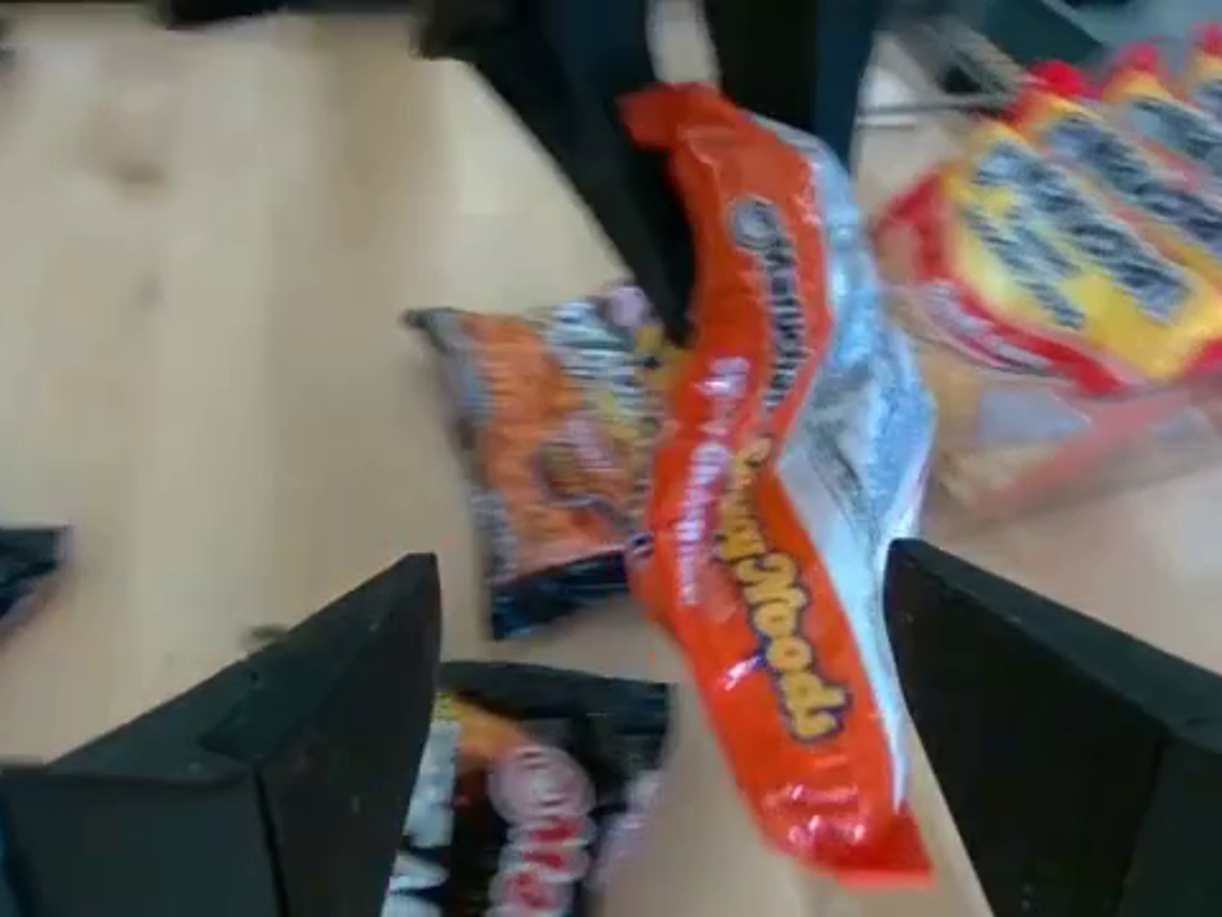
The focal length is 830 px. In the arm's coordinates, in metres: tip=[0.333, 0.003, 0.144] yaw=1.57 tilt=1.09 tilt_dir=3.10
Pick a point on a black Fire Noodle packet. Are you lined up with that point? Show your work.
Black Fire Noodle packet: at (535, 788)
Spot straight below the gripper: (579, 865)
Error right in the picture ≈ -0.011 m
Error up in the picture ≈ 0.018 m
Picture right, in the arm's axes = (cos(yaw), sin(yaw)) = (cos(1.57), sin(1.57)) = (0.001, 1.000)
Picture up, in the arm's axes = (-sin(yaw), cos(yaw)) = (-1.000, 0.001)
Move = error right · picture right + error up · picture up = -0.011 · (0.001, 1.000) + 0.018 · (-1.000, 0.001) = (-0.018, -0.011) m
New position = tip + move = (0.333, 0.003) + (-0.018, -0.011) = (0.315, -0.008) m
Distance to move = √((-0.018)² + (-0.011)²) = 0.021 m
Lined up (within 0.02 m)? 0.021 ≥ 0.02, so no
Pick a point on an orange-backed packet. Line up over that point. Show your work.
Orange-backed packet: at (790, 457)
Spot straight below the gripper: (579, 865)
Error right in the picture ≈ 0.026 m
Error up in the picture ≈ 0.032 m
Picture right, in the arm's axes = (cos(yaw), sin(yaw)) = (cos(1.57), sin(1.57)) = (0.001, 1.000)
Picture up, in the arm's axes = (-sin(yaw), cos(yaw)) = (-1.000, 0.001)
Move = error right · picture right + error up · picture up = 0.026 · (0.001, 1.000) + 0.032 · (-1.000, 0.001) = (-0.032, 0.026) m
New position = tip + move = (0.333, 0.003) + (-0.032, 0.026) = (0.301, 0.029) m
Distance to move = √((-0.032)² + 0.026²) = 0.041 m
Already lined up (within 0.02 m)? 0.041 ≥ 0.02, so no
